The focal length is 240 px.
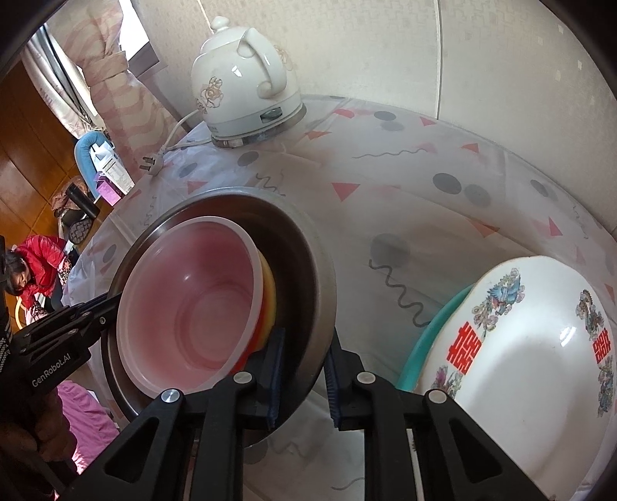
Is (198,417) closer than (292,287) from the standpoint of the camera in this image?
Yes

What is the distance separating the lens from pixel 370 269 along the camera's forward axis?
16.6cm

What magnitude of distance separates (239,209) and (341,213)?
84 mm

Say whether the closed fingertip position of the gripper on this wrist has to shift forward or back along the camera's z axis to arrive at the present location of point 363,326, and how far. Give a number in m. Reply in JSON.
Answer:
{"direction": "forward", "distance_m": 0.019}

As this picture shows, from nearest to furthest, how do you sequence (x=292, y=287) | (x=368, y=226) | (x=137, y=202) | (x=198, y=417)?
1. (x=198, y=417)
2. (x=292, y=287)
3. (x=368, y=226)
4. (x=137, y=202)

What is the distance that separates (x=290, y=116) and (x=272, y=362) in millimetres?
315

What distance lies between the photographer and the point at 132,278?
13.8 cm

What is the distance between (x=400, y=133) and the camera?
24.1 cm

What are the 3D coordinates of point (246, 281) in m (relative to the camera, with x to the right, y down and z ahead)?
(-0.039, 0.008, 0.158)

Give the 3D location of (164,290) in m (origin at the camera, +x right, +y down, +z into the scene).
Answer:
(-0.105, 0.015, 0.155)

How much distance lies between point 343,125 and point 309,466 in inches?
13.80

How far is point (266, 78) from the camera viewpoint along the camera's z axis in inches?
8.46

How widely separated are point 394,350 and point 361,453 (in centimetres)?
7.0

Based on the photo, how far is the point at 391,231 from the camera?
17.7cm

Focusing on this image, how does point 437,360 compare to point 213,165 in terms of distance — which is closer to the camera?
point 437,360

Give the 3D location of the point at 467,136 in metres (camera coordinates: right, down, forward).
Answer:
(0.218, -0.177, 0.223)

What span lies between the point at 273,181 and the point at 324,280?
0.16 m

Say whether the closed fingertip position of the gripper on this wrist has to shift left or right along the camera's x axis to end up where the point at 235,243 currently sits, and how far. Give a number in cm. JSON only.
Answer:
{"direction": "left", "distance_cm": 4.3}

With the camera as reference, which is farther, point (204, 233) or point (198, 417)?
point (204, 233)

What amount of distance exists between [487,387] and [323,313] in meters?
0.11

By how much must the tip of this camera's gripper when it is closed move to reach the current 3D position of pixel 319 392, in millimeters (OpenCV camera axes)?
(8, 40, 4)

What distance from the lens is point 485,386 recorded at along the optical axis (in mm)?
93

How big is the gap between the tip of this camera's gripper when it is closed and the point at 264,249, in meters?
0.06

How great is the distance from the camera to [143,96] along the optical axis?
334mm

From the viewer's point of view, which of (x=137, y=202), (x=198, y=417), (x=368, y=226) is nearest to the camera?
(x=198, y=417)

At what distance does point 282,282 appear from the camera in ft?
0.45

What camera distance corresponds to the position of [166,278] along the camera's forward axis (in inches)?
6.10
